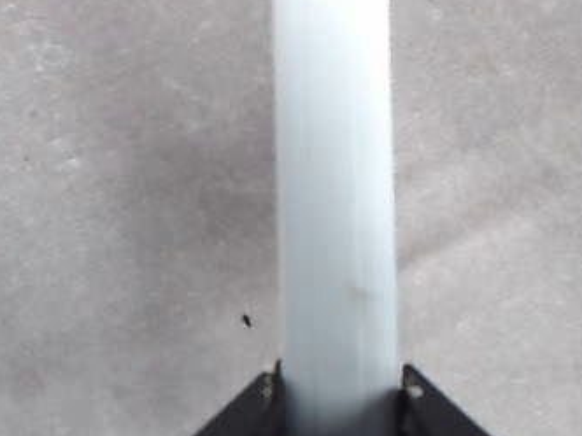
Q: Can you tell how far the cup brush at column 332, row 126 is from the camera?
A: Looks like 11.6 cm.
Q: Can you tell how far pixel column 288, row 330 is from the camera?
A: Looks like 11.7 cm.
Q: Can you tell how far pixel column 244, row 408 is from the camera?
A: Looks like 11.3 cm.
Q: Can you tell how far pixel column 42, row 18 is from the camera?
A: Looks like 35.5 cm.
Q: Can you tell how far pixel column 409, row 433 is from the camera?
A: Looks like 11.0 cm.
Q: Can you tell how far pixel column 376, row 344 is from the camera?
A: Looks like 11.4 cm.
